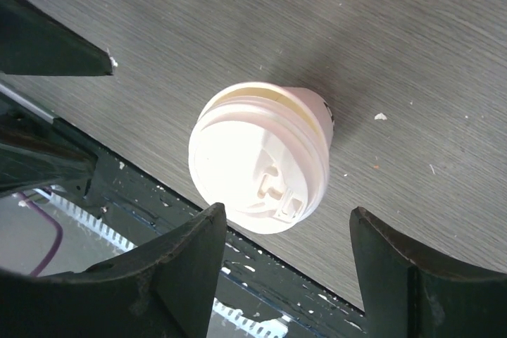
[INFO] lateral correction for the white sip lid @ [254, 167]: left
